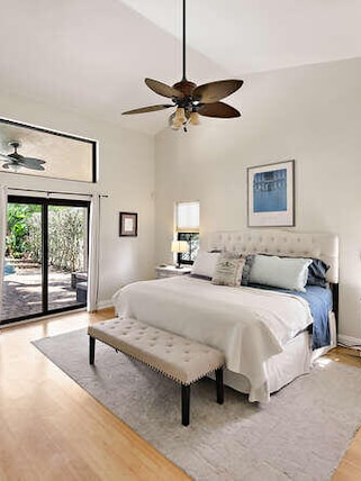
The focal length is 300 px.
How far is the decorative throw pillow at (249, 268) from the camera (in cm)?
375.4
